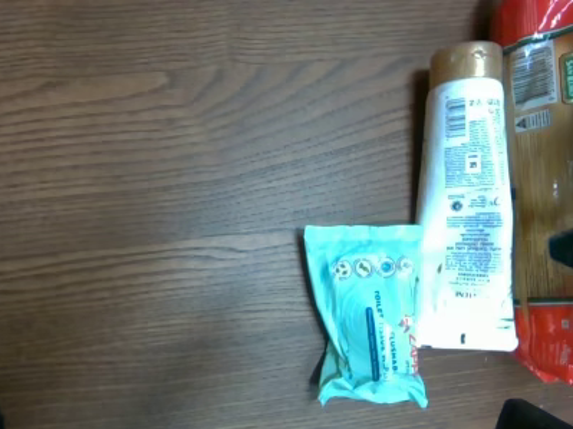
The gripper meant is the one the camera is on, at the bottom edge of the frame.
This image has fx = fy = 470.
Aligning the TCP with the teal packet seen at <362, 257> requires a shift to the right.
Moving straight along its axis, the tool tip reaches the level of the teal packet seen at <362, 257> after 22.1 centimeters.
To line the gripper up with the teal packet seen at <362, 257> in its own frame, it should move 8.3 centimeters to the right and 6.9 centimeters down.
